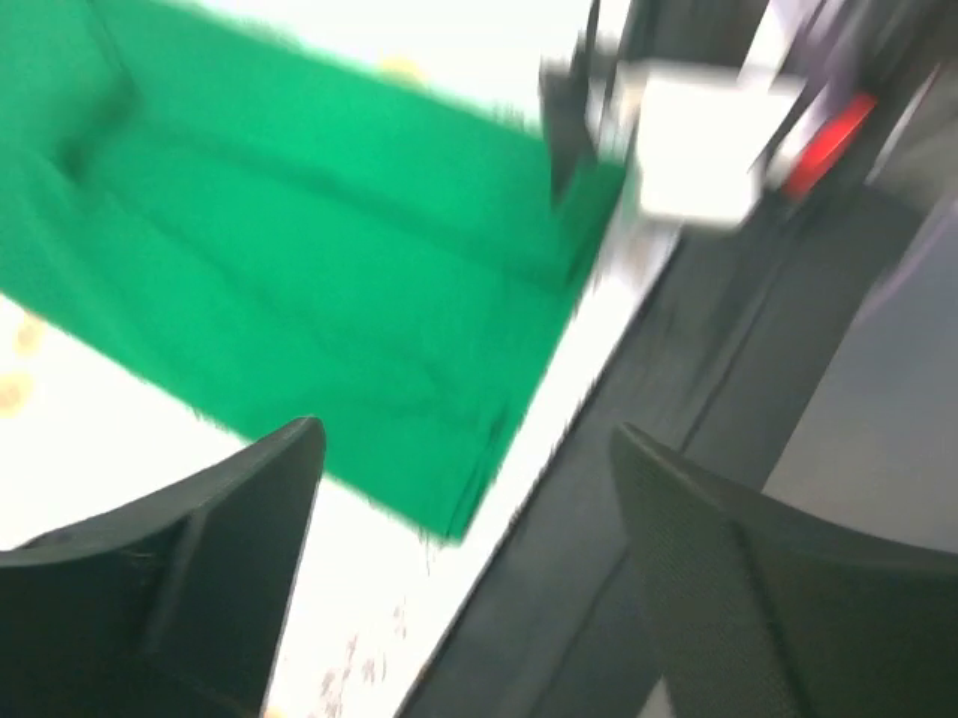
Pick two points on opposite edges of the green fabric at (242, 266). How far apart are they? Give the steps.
True span ~ 26.4 cm
Edges: (190, 403), (323, 60)
Span in pixels = sqrt((323 - 190)**2 + (403 - 60)**2) = 368 px
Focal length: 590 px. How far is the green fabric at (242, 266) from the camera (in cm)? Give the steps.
Distance = focal length * true span / span in pixels = 590 * 26.4 / 368 = 42.3 cm
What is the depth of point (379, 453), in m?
0.383
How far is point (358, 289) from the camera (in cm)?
40.0
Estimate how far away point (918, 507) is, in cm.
36.5
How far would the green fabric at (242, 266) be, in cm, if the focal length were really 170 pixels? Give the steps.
Distance = focal length * true span / span in pixels = 170 * 26.4 / 368 = 12.2 cm
